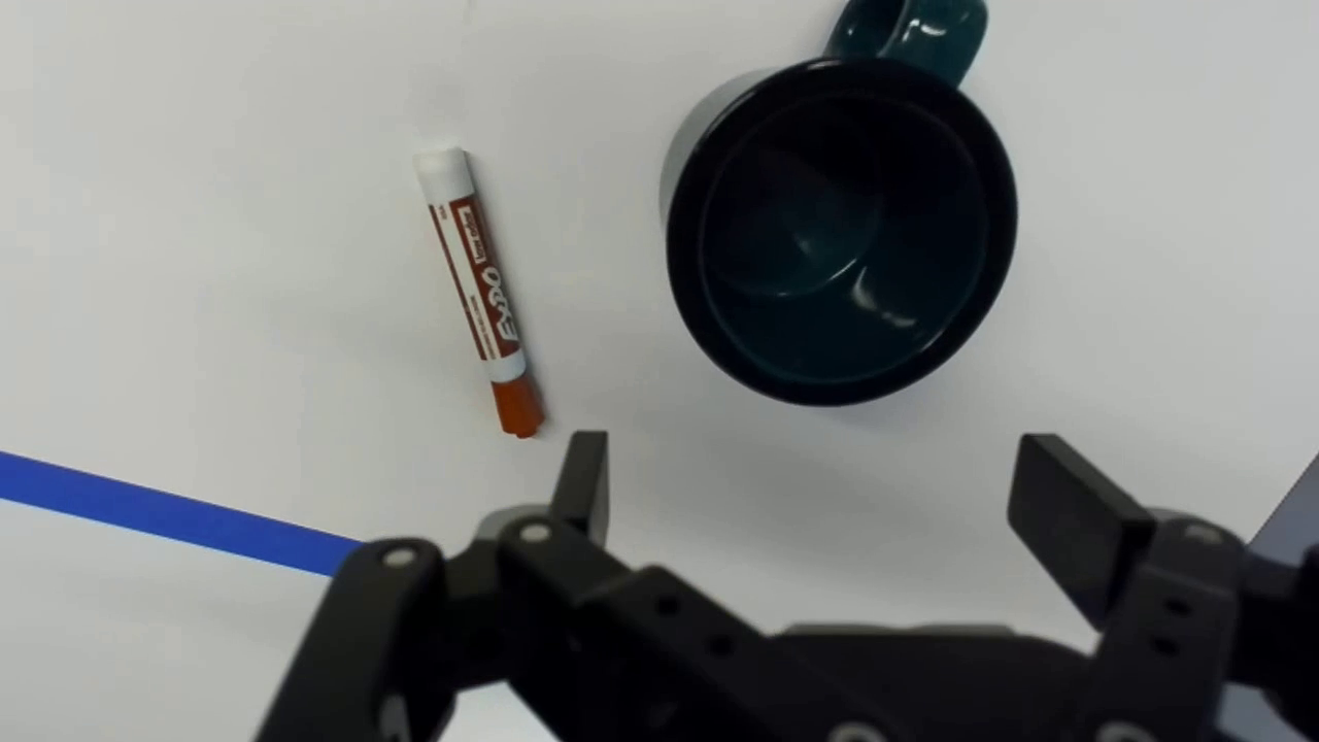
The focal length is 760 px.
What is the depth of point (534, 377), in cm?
32.3
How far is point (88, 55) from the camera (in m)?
0.262
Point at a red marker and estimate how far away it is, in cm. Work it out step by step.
Position in the image: (441, 166)
Edges: (436, 151), (525, 437)
Size in pixels = √((525 − 436)² + (437 − 151)²) = 300 px
Real size ≈ 11.9 cm
Depth = focal length × real size ÷ size in pixels = 760 × 11.9 ÷ 300 = 30.1 cm
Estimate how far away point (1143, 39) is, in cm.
28.7
